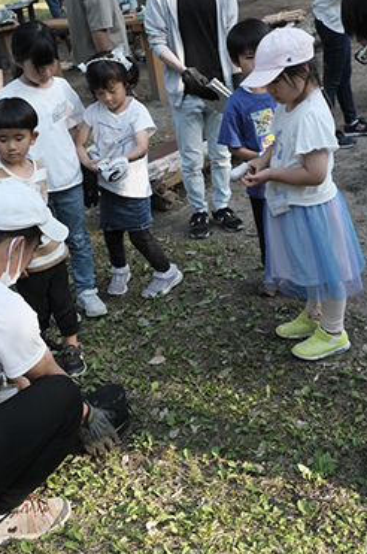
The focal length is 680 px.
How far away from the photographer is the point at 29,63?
325 centimetres

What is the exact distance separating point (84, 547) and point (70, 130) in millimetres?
2076

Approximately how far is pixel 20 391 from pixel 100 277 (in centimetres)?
198

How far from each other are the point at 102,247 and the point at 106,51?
1336 mm

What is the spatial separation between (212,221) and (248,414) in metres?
2.08

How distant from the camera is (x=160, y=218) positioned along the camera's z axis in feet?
16.8

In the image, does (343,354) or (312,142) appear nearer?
(312,142)

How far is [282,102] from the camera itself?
9.49 feet

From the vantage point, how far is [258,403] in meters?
3.11

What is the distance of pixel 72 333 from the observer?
11.3 feet

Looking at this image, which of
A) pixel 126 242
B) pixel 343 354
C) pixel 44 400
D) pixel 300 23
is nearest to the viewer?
pixel 44 400

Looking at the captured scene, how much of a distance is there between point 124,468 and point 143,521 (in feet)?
1.03

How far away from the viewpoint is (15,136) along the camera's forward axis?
300 cm

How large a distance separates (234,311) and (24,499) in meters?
1.64

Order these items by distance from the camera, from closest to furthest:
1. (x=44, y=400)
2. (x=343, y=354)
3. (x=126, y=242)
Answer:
1. (x=44, y=400)
2. (x=343, y=354)
3. (x=126, y=242)

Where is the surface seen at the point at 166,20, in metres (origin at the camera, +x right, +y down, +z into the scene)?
(-0.11, -1.62, 4.21)

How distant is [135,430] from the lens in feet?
10.1

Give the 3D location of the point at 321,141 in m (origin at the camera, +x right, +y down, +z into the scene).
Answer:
(0.57, -0.56, 2.77)

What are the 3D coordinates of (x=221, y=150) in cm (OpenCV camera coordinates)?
(25, -85, 450)

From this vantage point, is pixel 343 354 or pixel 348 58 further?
pixel 348 58

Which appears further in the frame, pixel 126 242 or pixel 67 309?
pixel 126 242

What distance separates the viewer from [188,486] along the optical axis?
274 cm

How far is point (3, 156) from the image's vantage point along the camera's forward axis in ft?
9.99
